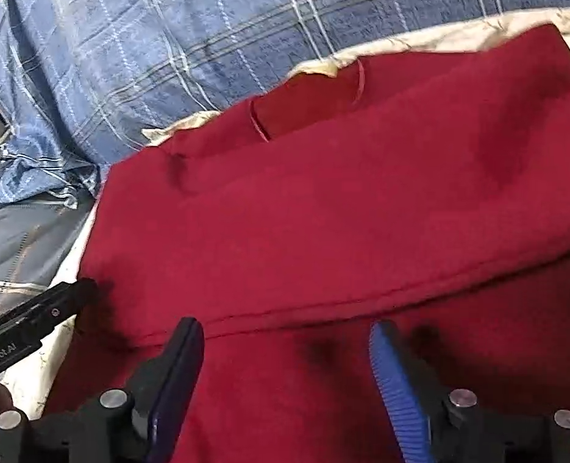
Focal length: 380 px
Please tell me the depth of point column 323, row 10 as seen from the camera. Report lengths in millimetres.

288 mm

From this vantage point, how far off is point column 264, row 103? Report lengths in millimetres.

308 mm

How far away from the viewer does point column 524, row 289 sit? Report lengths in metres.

0.121 m

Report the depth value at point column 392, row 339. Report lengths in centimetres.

10.8 cm

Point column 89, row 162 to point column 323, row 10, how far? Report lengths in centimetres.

41.9 cm

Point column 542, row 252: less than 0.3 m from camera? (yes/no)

yes

